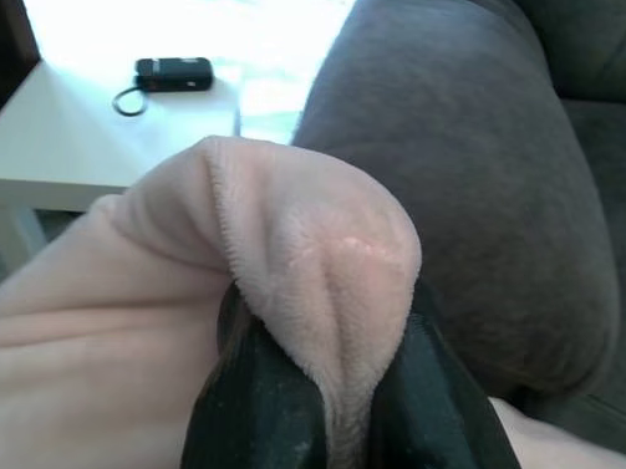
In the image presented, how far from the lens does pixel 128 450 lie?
0.320ft

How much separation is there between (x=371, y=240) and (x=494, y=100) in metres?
0.367

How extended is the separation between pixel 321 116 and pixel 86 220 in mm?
275

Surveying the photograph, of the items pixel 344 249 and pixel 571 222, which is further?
pixel 571 222

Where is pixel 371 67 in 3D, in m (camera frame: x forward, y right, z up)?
(0.403, 0.046, 0.131)

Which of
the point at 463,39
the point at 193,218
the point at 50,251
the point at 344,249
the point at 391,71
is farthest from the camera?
the point at 463,39

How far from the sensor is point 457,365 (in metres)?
0.062

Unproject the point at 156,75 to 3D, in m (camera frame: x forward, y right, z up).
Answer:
(0.779, -0.243, 0.247)

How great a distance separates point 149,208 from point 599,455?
14.5 cm

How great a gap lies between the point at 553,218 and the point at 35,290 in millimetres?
307

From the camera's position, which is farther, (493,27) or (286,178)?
(493,27)

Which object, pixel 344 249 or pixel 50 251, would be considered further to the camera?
pixel 50 251

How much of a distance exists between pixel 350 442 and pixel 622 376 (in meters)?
0.435

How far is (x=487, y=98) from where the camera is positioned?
387 mm

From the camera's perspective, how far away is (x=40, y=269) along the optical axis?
0.113m

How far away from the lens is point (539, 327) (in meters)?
0.311

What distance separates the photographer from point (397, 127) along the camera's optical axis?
13.20 inches

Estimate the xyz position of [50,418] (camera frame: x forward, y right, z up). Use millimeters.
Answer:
(101, -55, -39)

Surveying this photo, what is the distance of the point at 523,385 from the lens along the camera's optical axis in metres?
0.344

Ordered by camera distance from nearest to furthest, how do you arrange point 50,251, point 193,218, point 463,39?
point 193,218, point 50,251, point 463,39

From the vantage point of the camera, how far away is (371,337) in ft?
0.195

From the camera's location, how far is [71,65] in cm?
82.0

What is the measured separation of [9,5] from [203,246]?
2.867ft
